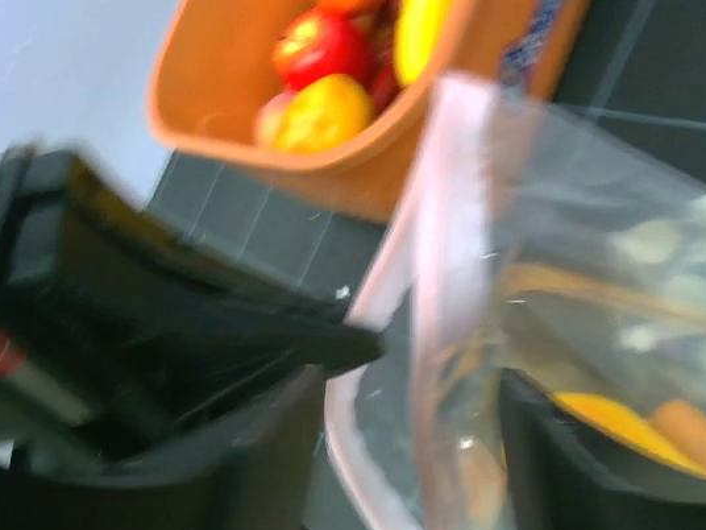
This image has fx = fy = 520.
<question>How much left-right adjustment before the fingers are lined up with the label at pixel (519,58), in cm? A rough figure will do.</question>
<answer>For the label at pixel (519,58): 6 cm to the right.</answer>
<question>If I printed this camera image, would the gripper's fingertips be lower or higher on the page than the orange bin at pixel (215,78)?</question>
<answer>The gripper's fingertips are lower in the camera image.</answer>
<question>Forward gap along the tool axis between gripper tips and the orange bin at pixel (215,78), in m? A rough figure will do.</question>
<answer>Around 0.34 m forward.</answer>
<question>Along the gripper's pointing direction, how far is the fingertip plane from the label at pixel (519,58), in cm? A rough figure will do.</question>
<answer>I'd say 24 cm.</answer>
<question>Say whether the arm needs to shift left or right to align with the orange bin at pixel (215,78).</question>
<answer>Confirmed: left.</answer>
